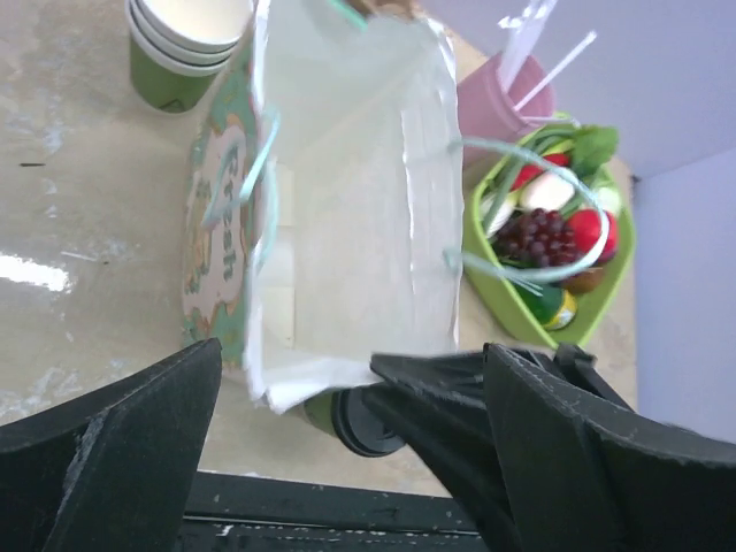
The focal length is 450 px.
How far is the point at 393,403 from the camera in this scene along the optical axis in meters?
0.221

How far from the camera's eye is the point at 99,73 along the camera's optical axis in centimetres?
42.4

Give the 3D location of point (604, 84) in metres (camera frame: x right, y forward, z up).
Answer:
(0.409, 0.793, 0.349)

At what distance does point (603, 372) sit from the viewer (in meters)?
0.783

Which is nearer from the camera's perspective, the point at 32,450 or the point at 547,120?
the point at 32,450

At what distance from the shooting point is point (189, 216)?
0.401 m

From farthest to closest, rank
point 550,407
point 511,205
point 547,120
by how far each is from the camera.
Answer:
point 511,205, point 547,120, point 550,407

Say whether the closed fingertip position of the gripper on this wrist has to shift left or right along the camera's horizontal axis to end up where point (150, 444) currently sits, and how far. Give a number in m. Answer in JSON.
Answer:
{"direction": "left", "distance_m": 0.043}

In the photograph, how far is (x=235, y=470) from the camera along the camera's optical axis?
423 millimetres

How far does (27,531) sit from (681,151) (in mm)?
1134

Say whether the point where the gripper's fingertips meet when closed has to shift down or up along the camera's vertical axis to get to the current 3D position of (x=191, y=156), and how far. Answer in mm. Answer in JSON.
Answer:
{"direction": "up", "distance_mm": 140}

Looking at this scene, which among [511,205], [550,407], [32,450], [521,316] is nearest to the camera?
[32,450]

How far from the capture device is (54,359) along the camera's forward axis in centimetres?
36.4

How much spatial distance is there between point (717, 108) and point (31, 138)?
102.4 cm

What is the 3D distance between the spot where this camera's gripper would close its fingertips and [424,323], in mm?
154

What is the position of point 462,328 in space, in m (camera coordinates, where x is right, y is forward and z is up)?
(0.121, 0.620, -0.067)

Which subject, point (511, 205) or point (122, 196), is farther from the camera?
point (511, 205)

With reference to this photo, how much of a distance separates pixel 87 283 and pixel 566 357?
385mm

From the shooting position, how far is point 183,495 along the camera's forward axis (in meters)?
0.118

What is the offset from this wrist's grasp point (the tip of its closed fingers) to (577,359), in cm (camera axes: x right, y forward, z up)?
(10.4, 6.2, -1.3)

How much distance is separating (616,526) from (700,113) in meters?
0.997

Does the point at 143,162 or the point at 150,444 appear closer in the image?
the point at 150,444

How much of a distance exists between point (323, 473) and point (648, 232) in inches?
34.31

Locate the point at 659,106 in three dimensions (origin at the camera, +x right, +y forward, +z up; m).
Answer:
(0.524, 0.818, 0.320)

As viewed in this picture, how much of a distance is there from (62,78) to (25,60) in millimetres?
28

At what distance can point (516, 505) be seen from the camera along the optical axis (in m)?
0.115

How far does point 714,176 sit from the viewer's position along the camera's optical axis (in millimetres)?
892
